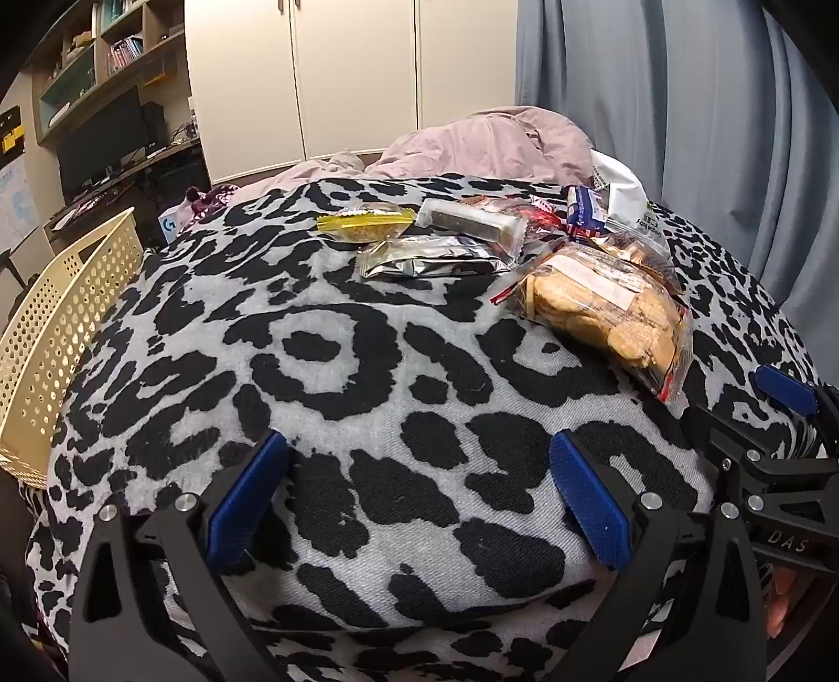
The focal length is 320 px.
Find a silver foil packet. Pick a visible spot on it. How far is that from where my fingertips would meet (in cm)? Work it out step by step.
Where the fingertips would meet: pixel (416, 427), depth ≈ 13.1 cm
Silver foil packet: pixel (409, 256), depth ≈ 18.8 cm
Ahead = object depth - fingertip depth = 18.8 - 13.1 = 5.7 cm
Right of the fingertips ≈ -0.4 cm
Down from the fingertips ≈ -8.6 cm
Straight-line distance = sqrt(ahead^2 + right^2 + down^2) = sqrt(5.7^2 + (-0.4)^2 + (-8.6)^2) = 10.3 cm
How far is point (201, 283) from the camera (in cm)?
19.6
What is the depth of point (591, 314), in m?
0.133
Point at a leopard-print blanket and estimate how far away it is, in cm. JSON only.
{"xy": [418, 541], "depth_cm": 9.2}
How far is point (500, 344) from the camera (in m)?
0.154
